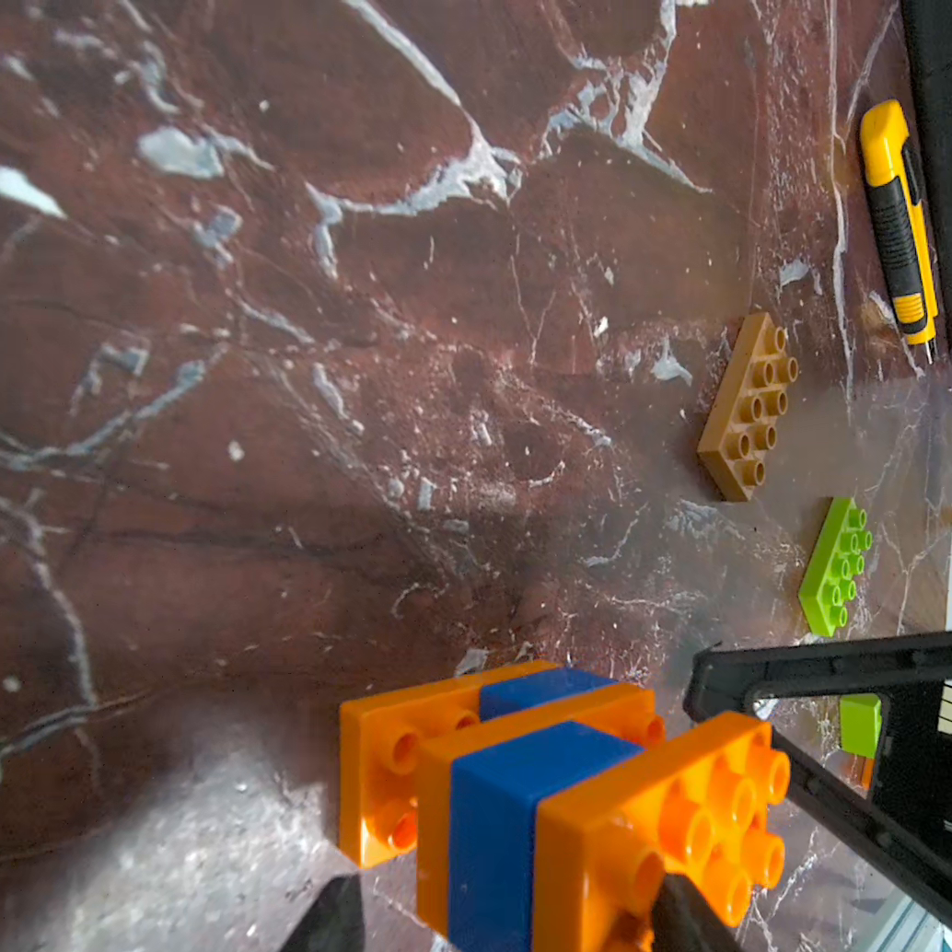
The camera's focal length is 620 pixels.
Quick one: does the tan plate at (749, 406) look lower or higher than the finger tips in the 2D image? The tan plate at (749, 406) is higher in the 2D image.
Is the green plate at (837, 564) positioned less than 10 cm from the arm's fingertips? No.
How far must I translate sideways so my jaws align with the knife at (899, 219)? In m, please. Around 0.218 m to the right.
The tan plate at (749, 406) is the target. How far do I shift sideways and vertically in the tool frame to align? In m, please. It's 0.093 m to the right and 0.029 m up.
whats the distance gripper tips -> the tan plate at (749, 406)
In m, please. I estimate 0.193 m.
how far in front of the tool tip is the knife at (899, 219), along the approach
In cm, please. About 31.5 cm along the axis.
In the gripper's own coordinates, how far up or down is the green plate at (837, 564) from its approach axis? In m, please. Move 0.057 m down.
